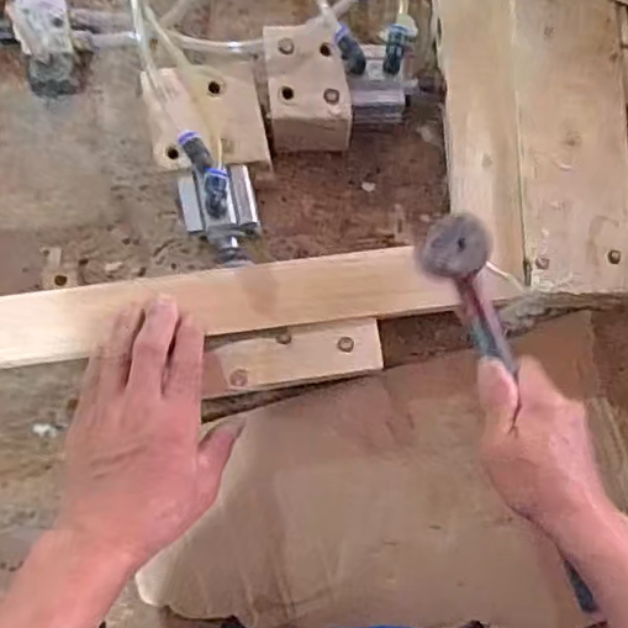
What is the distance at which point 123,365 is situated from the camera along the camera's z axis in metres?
0.529

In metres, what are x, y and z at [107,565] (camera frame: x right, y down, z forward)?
(-0.119, 0.153, 0.464)

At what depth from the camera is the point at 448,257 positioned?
49.5 cm

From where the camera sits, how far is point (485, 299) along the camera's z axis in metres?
0.514

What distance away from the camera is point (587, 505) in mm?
436

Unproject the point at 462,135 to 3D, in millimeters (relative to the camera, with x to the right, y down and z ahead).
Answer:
(129, -152, 612)

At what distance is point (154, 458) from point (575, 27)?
0.491 m

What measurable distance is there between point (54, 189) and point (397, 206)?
0.276m

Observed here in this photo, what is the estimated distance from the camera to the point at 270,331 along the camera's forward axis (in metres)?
0.580

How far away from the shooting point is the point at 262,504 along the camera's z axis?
1.951 feet

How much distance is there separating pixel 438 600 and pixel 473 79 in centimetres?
44.2

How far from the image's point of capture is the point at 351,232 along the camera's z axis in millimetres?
641

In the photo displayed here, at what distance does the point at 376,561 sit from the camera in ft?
1.942

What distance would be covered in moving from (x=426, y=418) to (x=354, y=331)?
0.344 ft

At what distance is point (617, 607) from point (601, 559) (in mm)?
30

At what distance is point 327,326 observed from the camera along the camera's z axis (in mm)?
581

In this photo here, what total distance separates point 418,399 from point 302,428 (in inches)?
3.98

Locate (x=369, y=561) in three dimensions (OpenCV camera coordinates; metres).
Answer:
(0.048, 0.206, 0.592)
